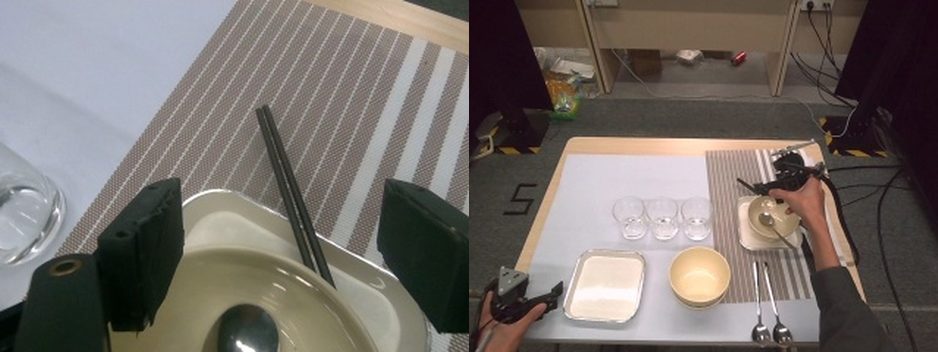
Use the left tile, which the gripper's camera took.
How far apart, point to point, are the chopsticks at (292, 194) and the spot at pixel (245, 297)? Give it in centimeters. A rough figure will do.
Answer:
7
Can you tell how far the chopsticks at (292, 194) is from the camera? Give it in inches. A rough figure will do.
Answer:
8
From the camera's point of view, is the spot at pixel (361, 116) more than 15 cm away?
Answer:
yep
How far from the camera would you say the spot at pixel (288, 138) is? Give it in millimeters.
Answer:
225
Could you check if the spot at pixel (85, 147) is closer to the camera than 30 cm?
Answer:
yep
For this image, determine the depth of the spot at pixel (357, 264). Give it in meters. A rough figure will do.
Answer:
0.18
